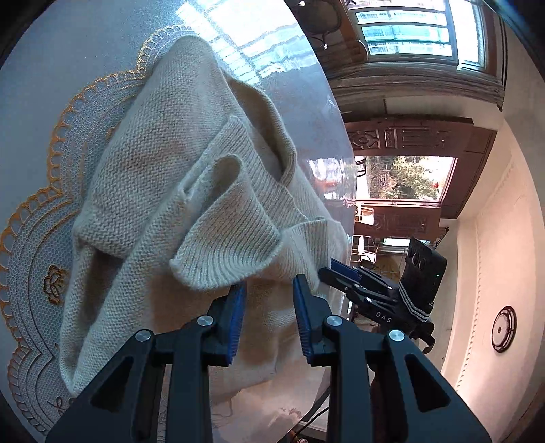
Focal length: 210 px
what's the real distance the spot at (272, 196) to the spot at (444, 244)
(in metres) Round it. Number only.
5.83
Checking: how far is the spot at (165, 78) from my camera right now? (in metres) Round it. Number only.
0.09
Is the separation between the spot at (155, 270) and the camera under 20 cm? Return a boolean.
True
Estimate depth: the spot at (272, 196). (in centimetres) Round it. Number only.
18
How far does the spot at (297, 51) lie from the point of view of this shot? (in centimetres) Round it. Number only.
31
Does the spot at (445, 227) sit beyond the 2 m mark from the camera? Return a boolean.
True
